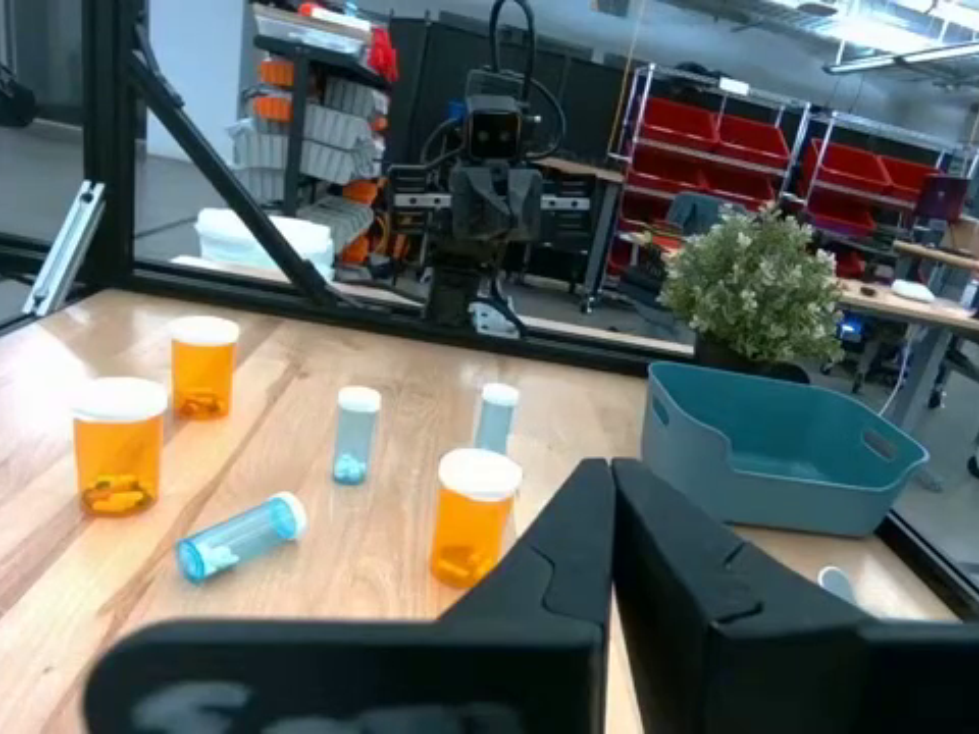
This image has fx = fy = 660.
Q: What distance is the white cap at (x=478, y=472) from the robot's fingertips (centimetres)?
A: Looks like 25.2 cm.
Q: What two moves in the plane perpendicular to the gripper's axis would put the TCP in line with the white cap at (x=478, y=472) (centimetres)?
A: You'd move 4.4 cm to the left and 12.0 cm down.
